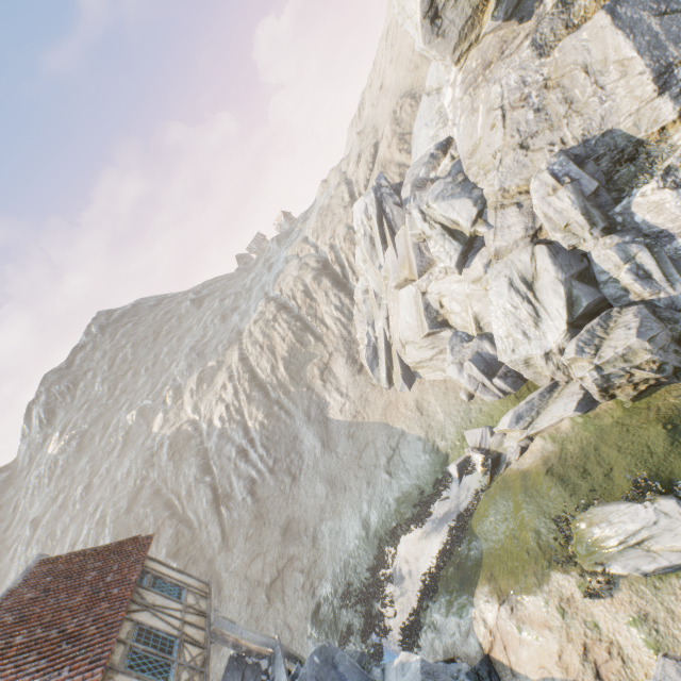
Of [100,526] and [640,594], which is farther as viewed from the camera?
[100,526]

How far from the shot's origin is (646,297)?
44.7 feet

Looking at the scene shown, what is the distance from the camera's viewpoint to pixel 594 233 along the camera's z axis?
14586 mm

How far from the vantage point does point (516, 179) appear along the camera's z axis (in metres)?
17.3

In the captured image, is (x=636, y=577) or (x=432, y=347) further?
(x=432, y=347)

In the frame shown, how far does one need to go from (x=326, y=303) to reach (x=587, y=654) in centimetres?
3387

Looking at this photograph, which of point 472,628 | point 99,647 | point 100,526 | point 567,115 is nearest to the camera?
point 99,647

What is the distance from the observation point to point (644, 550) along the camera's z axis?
979 centimetres

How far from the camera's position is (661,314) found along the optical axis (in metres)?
12.9

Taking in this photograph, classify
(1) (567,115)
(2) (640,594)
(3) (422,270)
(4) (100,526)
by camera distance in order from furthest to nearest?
(4) (100,526)
(3) (422,270)
(1) (567,115)
(2) (640,594)

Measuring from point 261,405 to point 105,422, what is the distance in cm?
5147

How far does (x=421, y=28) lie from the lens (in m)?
18.6

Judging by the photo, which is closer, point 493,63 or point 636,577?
point 636,577

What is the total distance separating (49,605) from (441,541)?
52.3 ft

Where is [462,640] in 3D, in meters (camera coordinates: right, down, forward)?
(4.82, 11.86, 13.48)

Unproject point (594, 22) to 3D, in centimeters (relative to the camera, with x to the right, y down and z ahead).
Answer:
(997, -1248, 1338)

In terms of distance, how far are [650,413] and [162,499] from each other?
46.2 metres

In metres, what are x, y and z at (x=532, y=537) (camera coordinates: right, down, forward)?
(7.38, 7.59, 13.09)

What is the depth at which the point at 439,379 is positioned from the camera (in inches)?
965

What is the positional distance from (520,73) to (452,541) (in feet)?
75.6

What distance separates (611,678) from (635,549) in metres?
3.30

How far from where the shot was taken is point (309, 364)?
37844 mm

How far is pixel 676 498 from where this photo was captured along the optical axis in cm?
977
